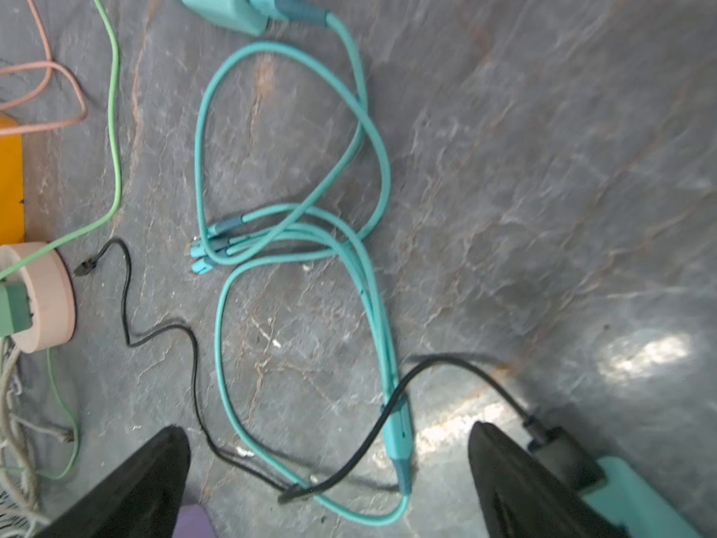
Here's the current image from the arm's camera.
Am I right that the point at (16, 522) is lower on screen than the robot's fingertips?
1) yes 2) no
1
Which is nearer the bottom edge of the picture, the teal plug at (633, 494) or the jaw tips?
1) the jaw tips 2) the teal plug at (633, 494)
2
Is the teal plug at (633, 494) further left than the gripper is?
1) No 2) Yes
1
